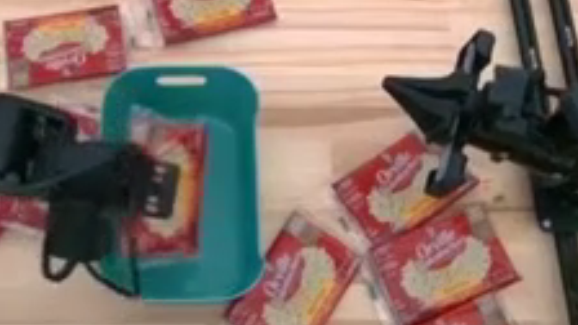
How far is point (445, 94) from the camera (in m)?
0.849
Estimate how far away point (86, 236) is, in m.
0.791
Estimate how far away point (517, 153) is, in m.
0.826
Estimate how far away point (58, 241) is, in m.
0.815
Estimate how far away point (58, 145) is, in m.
0.714
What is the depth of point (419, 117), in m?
0.852
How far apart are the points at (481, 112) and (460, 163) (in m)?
0.064
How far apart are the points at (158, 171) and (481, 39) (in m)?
0.360
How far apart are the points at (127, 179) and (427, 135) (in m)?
0.333
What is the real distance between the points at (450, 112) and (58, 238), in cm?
40.8
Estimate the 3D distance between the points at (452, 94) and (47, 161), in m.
0.421
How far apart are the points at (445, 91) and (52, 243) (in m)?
0.426
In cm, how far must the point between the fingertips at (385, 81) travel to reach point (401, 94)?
2.2
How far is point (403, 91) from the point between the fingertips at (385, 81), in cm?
2.3
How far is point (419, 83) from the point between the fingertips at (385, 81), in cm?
3.4
